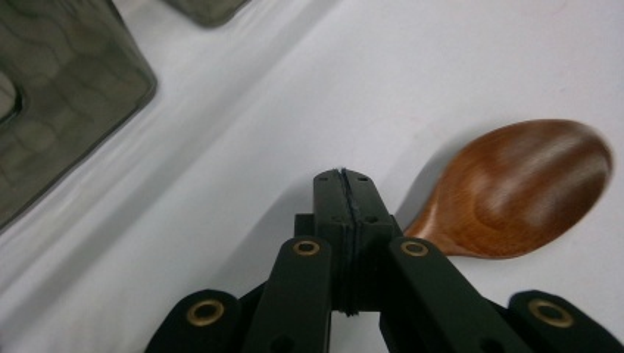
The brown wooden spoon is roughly 4.3 cm across.
